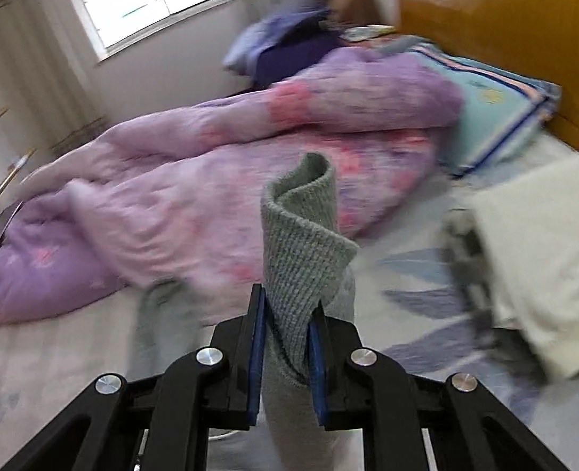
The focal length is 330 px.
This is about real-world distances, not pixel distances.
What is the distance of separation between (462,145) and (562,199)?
35.1 centimetres

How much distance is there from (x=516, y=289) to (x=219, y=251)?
0.55 metres

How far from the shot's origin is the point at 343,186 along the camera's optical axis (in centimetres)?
61.3

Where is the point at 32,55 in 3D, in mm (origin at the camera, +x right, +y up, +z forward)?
(-2500, 1677, 2059)

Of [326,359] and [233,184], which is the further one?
[233,184]

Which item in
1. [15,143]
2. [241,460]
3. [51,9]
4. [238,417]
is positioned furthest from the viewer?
[15,143]

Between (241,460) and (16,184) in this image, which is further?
(16,184)

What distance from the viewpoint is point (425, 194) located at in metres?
0.71

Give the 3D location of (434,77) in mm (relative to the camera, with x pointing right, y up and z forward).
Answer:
(325, 346, 615)

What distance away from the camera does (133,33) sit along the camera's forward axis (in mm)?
2444

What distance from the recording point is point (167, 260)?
27.46 inches

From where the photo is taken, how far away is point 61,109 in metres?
2.51

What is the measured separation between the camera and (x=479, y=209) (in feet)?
1.50

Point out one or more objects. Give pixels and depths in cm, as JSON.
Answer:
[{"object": "folded clothes", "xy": [557, 259], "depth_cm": 36.4}, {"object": "quilt", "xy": [184, 206], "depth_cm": 72.5}]

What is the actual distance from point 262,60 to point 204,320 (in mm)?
1637

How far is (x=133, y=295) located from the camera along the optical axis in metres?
0.76

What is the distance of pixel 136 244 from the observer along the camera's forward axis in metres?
0.72

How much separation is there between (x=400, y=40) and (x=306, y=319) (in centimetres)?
139.2
